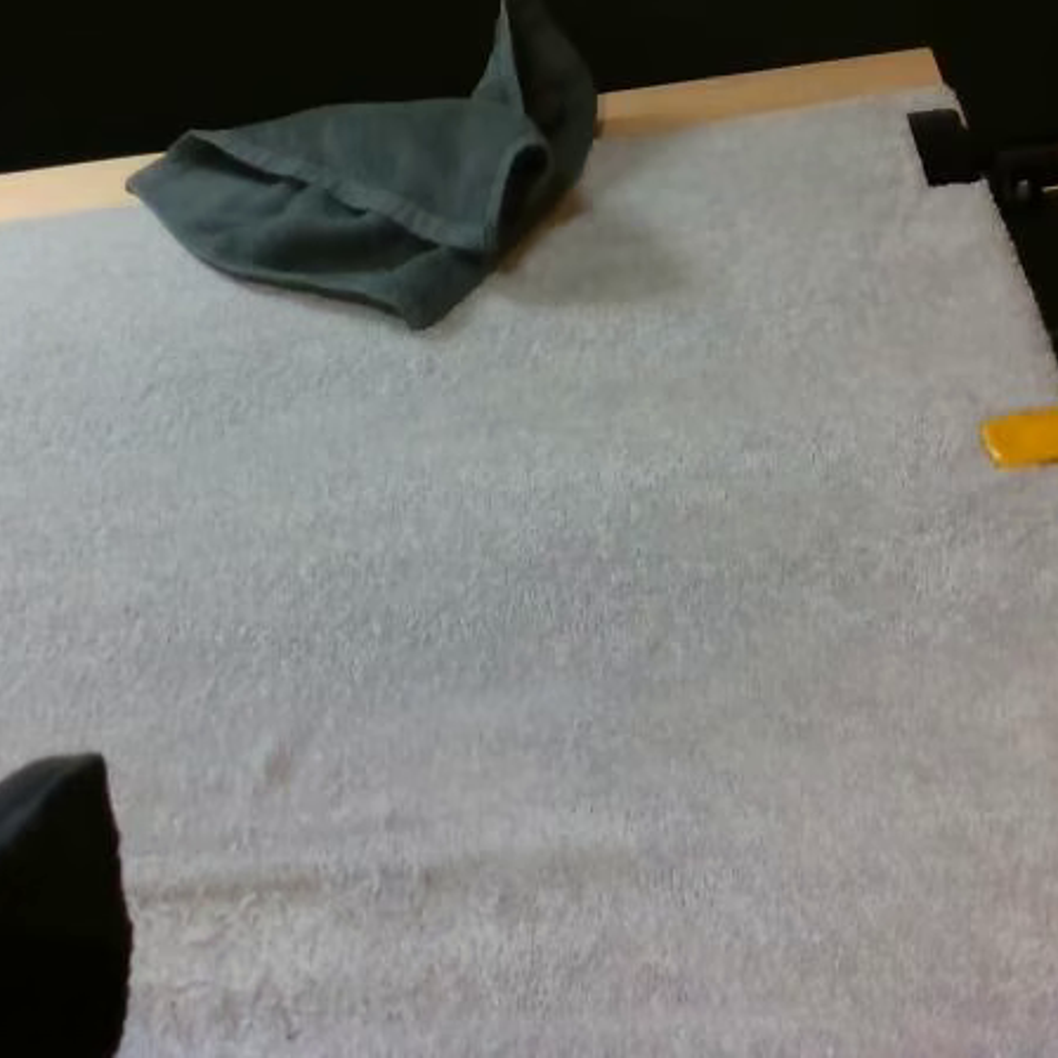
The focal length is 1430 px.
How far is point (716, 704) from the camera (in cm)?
48.4
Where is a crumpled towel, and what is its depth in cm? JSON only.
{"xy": [381, 187], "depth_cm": 70.0}
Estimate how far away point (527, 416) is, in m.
0.600
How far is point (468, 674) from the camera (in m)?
0.510
